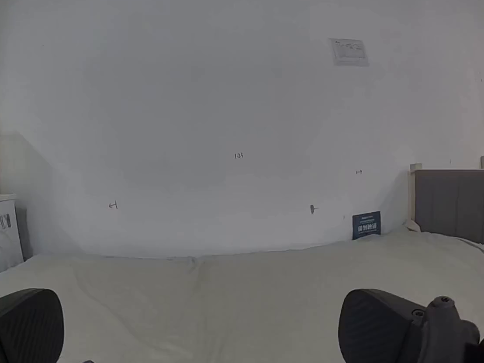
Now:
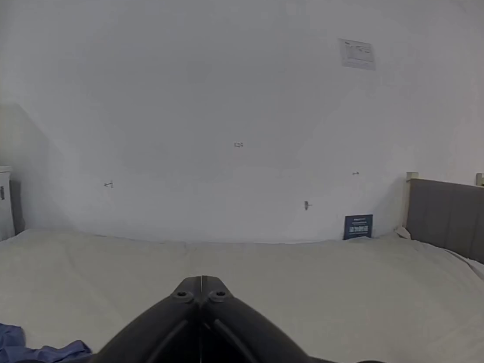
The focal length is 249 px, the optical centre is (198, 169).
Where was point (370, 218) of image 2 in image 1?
[377, 214]
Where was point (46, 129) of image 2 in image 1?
[48, 155]
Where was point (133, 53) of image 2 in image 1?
[127, 74]
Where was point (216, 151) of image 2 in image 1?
[217, 163]
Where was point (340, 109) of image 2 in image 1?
[337, 109]
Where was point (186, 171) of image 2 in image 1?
[189, 186]
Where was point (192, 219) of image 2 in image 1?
[199, 234]
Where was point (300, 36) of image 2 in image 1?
[289, 41]
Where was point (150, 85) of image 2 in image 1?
[146, 104]
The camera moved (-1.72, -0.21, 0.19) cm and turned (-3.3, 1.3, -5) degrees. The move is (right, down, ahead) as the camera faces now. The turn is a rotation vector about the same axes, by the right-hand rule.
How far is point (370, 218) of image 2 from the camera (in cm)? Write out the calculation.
In image 1: (377, 214)
Lens distortion: too large to triangulate
Estimated depth ≈ 109.8 cm
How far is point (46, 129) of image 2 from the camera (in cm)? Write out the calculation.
In image 1: (48, 155)
Lens distortion: too large to triangulate
Estimated depth ≈ 123.4 cm
